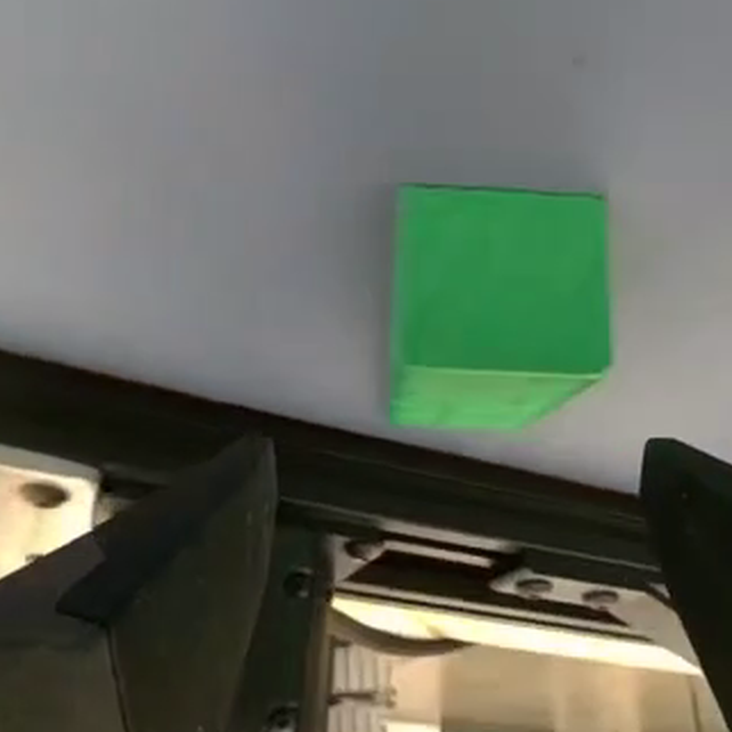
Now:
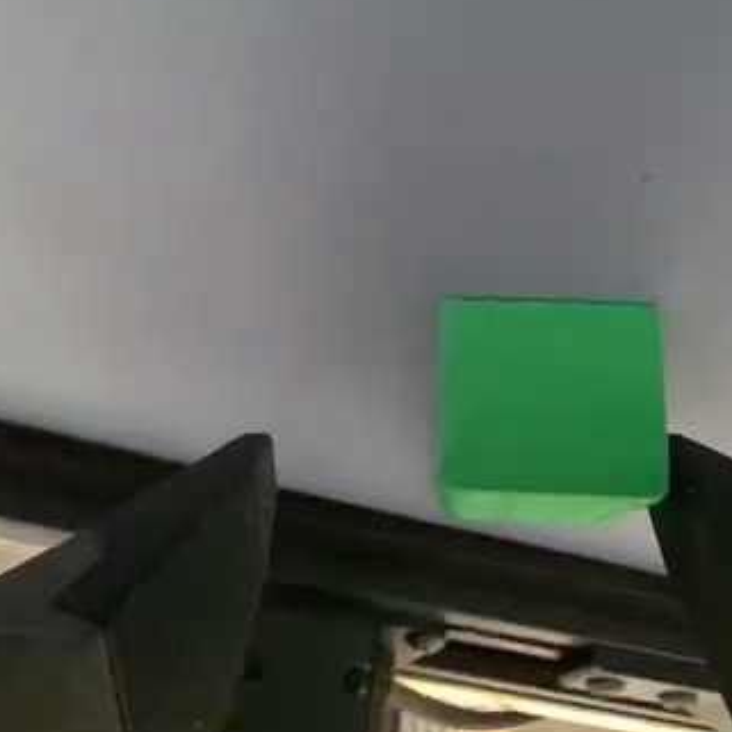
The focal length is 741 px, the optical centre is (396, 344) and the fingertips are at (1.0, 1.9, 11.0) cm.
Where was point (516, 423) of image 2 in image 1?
[466, 306]
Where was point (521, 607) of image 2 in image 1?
[459, 515]
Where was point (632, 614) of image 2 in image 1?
[567, 521]
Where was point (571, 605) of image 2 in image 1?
[511, 513]
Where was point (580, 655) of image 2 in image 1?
[511, 560]
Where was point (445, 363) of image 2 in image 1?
[400, 252]
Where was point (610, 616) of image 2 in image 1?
[544, 523]
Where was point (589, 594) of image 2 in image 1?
[528, 502]
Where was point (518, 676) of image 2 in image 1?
[450, 584]
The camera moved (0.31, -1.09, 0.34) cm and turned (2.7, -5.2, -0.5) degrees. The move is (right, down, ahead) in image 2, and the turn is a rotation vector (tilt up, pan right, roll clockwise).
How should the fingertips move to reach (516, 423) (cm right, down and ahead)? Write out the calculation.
Same point in image 1: (466, 306)
Lens distortion: small
With the camera's turn undone = (466, 306) rotated by (-2.7, 5.2, 0.5) degrees = (535, 342)
Shift in y = 342 - 423 = -81 px
Pixels from centre = 342 - 344 = -2 px
Depth = (focal length * move down - pixels from centre * move ahead) / shift = (741 * (-1.09) - (-2) * 0.34) / (-81) = (-807.69 - (-0.68)) / (-81) = -807.01 / (-81) = 10.0 cm
Right of the camera = (x - centre x) * depth / focal length = (516 - 396) * 10.0 / 741 = 1.6 cm
Down from the camera = (y - centre y) * depth / focal length = (423 - 344) * 10.0 / 741 = 1.1 cm
From the fingertips = (right, down, depth) - fingertips = (1.6, 1.1, 10.0) - (1.0, 1.9, 11.0) = (0.6, -0.8, -1.0) cm
Between the fingers? maybe
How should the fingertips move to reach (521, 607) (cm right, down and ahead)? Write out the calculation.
Same point in image 1: (459, 515)
Lens distortion: small
With the camera's turn undone = (459, 515) rotated by (-2.7, 5.2, 0.5) degrees = (527, 555)
Shift in y = 555 - 607 = -52 px
Pixels from centre = 555 - 344 = 211 px
Depth = (focal length * move down - pixels from centre * move ahead) / shift = (741 * (-1.09) - 211 * 0.34) / (-52) = (-807.69 - 71.74) / (-52) = -879.43 / (-52) = 16.9 cm
Right of the camera = (x - centre x) * depth / focal length = (521 - 396) * 16.9 / 741 = 2.9 cm
Down from the camera = (y - centre y) * depth / focal length = (607 - 344) * 16.9 / 741 = 6.0 cm
From the fingertips = (right, down, depth) - fingertips = (2.9, 6.0, 16.9) - (1.0, 1.9, 11.0) = (1.9, 4.1, 5.9) cm
Between the fingers? no
